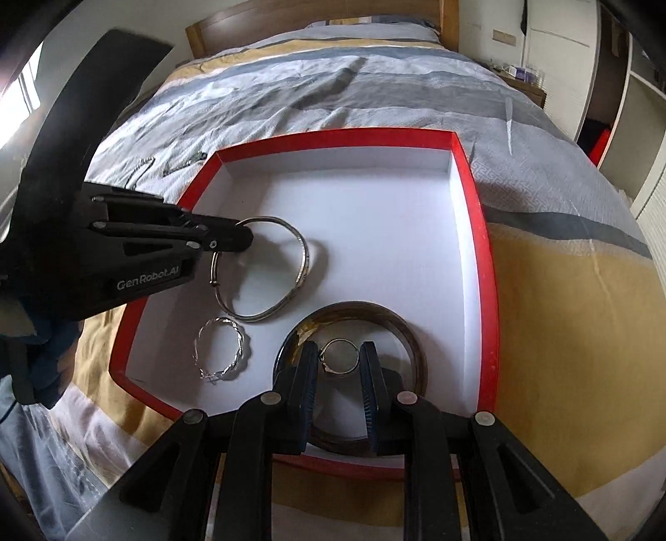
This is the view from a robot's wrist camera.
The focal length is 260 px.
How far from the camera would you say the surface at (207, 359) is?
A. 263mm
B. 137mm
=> B
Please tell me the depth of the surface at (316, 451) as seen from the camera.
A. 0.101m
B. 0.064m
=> A
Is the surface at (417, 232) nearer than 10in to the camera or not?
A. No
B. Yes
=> B
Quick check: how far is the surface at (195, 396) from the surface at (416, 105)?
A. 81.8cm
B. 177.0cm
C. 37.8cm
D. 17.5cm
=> C
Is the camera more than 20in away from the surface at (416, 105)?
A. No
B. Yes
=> A
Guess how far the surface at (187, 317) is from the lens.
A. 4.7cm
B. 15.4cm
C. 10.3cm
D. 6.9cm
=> B
